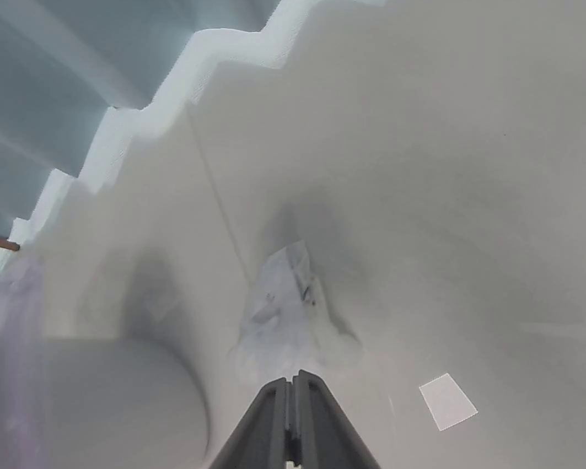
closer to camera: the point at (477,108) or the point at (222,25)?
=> point at (477,108)
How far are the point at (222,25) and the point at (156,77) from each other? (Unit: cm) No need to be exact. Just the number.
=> 13
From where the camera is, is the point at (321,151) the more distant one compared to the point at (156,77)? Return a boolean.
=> False
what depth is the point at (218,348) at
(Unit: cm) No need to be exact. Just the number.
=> 29
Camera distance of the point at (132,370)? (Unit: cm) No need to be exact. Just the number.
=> 22
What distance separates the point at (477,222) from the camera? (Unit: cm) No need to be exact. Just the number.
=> 23
